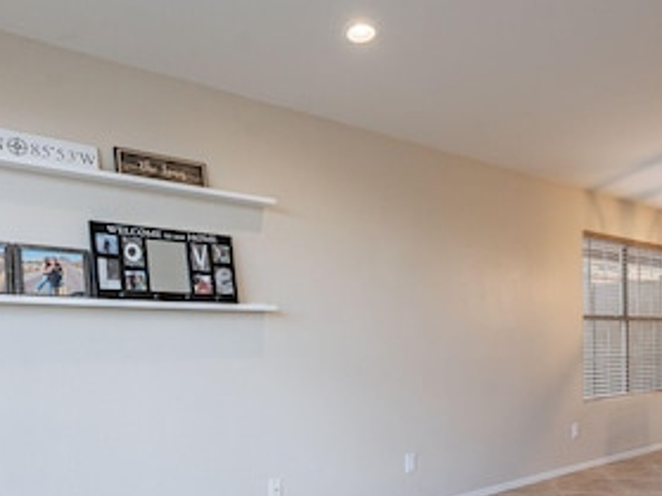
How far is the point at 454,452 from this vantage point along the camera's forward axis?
4064 mm

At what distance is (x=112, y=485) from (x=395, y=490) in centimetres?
176

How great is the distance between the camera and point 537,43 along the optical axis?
302 cm

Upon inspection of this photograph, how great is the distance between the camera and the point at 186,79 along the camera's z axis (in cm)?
335

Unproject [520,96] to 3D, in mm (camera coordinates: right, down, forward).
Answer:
(1152, -874, 3517)

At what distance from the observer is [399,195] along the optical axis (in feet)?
13.3

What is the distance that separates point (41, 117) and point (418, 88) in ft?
6.10

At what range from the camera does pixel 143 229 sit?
3.10m

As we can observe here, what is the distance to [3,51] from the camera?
9.71ft

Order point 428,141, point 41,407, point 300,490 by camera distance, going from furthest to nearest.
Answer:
point 428,141 → point 300,490 → point 41,407

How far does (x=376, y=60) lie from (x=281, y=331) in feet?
5.04

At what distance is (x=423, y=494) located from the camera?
3879 mm

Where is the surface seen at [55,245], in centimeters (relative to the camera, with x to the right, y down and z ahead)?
(-119, 2, 291)

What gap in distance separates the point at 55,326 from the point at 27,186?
62 centimetres

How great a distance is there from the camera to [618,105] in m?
3.64

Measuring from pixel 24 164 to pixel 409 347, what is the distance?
2347 mm

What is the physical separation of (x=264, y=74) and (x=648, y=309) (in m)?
4.71

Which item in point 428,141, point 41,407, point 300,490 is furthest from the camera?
point 428,141

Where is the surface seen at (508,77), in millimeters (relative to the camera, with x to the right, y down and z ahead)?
(1016, -921, 3321)

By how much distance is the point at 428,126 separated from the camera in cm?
393

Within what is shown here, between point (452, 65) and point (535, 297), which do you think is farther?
point (535, 297)

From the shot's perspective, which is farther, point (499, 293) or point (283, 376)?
point (499, 293)

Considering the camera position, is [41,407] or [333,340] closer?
[41,407]
